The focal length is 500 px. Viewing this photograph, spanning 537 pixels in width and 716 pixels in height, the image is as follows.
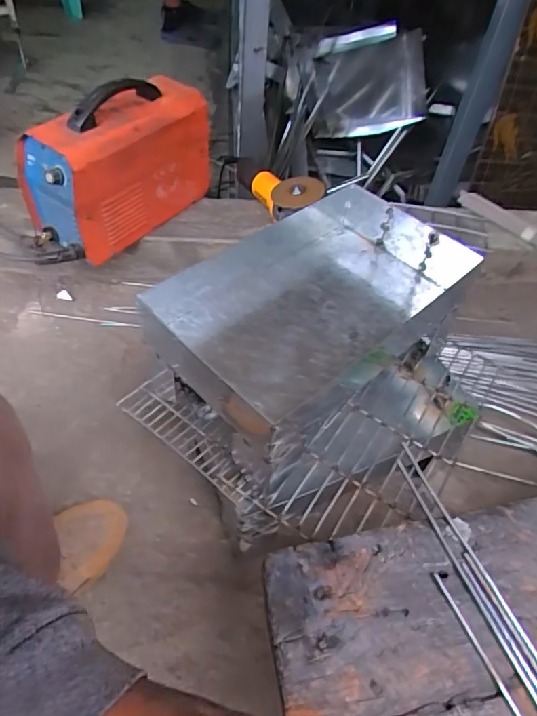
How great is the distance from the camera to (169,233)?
96.5 centimetres

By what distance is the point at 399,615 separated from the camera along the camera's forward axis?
29.9 centimetres

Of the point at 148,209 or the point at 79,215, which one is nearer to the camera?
the point at 79,215

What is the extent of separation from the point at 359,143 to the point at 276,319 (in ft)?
3.884

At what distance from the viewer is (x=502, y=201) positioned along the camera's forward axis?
46.84 inches

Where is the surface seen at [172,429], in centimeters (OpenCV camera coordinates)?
(-12.0, 8.9, 62.2)

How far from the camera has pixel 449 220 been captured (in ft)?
3.568

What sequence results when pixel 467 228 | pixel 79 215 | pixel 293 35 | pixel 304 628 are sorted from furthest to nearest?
pixel 293 35 > pixel 467 228 > pixel 79 215 > pixel 304 628

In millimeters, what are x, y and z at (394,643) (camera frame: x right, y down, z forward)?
(74, 167, 290)

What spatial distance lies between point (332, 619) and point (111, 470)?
53.7 cm

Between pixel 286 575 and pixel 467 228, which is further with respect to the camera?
pixel 467 228

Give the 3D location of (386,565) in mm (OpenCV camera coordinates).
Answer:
(75, 132, 317)

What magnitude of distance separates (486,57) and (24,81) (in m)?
1.931

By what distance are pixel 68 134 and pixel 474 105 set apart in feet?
3.223

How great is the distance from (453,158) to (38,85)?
5.819 feet

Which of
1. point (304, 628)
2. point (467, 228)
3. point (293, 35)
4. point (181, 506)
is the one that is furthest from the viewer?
point (293, 35)

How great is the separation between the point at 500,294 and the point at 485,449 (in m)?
0.418

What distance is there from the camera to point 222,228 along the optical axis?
0.999 meters

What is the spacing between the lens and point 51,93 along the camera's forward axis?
6.891 feet

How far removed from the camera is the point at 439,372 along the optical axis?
2.341ft

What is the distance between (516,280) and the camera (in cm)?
108.4

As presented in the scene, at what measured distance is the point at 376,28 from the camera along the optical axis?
4.518 ft

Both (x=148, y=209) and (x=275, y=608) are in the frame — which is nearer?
(x=275, y=608)
